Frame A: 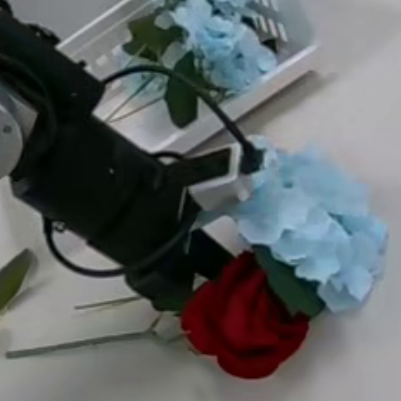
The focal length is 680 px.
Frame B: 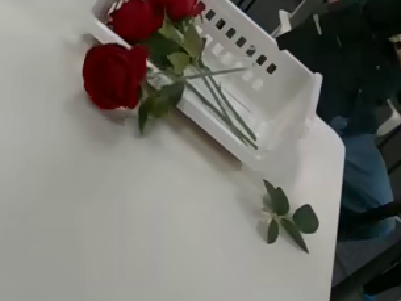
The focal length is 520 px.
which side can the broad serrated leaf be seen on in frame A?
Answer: left
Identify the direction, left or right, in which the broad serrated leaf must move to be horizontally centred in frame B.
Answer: left
